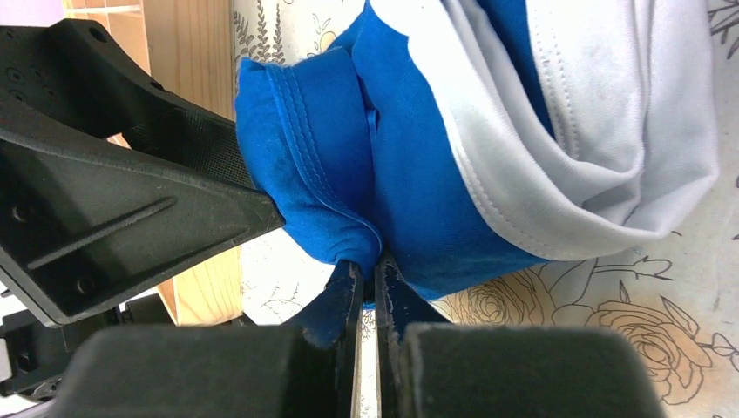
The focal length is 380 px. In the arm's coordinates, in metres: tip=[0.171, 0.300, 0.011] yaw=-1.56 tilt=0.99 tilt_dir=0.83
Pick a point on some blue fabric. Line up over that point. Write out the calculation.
Blue fabric: at (345, 144)
Spot straight below the gripper: (394, 251)
Error right in the picture ≈ 0.005 m (measured parallel to the ground, though from here the point appears left of the landing spot)
Error up in the picture ≈ 0.046 m
Picture right, in the arm's axes = (cos(yaw), sin(yaw)) = (cos(-1.56), sin(-1.56)) = (0.011, -1.000)
Picture up, in the arm's axes = (-sin(yaw), cos(yaw)) = (1.000, 0.011)
Move = error right × picture right + error up × picture up = 0.005 × (0.011, -1.000) + 0.046 × (1.000, 0.011) = (0.046, -0.004) m
Goal = tip + move = (0.171, 0.300) + (0.046, -0.004) = (0.217, 0.296) m
Length of the move = √(0.046² + (-0.004)²) = 0.046 m
Lined up already (within 0.02 m)? 0.046 ≥ 0.02, so no
